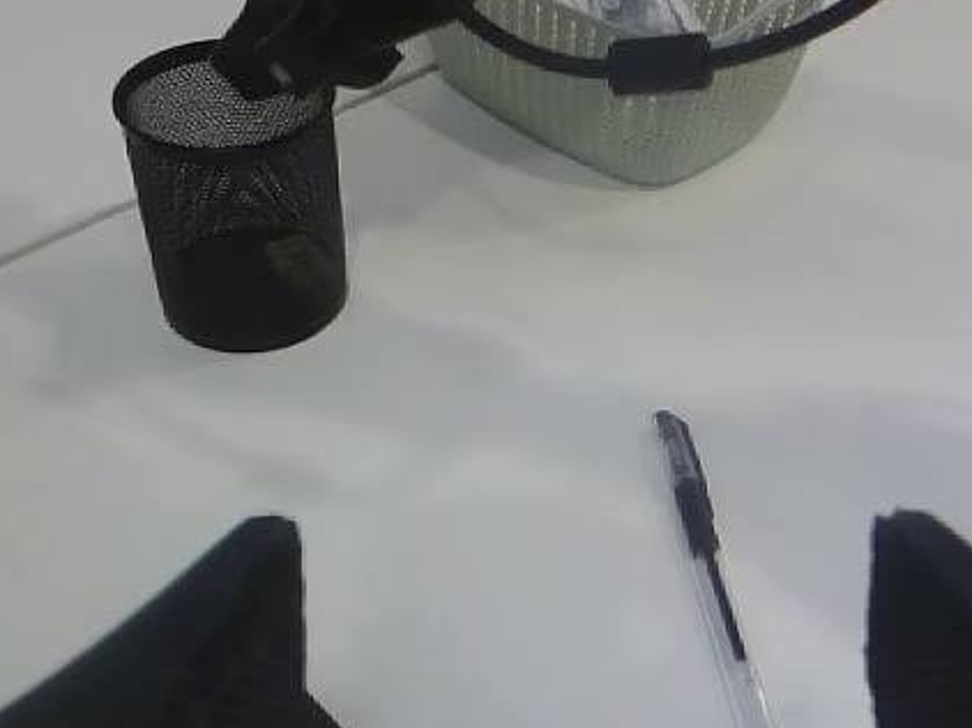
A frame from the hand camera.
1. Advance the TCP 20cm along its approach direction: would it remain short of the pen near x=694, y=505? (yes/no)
Yes.
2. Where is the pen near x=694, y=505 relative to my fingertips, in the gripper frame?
Right by 4.4cm, down by 15.5cm and forward by 26.9cm.
